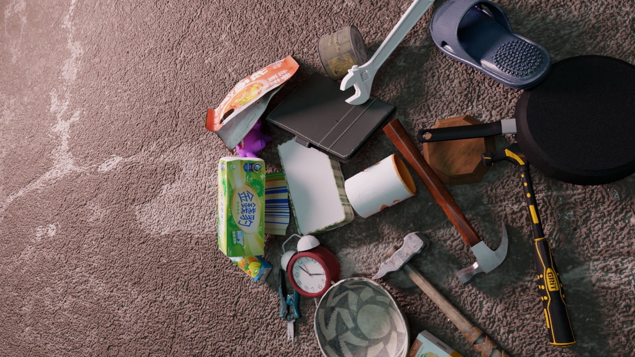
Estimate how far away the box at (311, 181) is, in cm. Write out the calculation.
Edge pixels: (292, 139), (316, 234)
Real size ≈ 19.6 cm
Size in pixels = √((316 − 292)² + (234 − 139)²) = 98 px
Focal length ≈ 460 px
Distance = focal length × real size / size in pixels = 460 × 19.6 / 98 = 92.0 cm
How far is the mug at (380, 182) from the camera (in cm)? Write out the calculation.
Edge pixels: (349, 202), (409, 172)
Real size ≈ 12.3 cm
Size in pixels = √((409 − 349)² + (202 − 172)²) = 67 px
Distance = focal length × real size / size in pixels = 460 × 12.3 / 67 = 84.4 cm
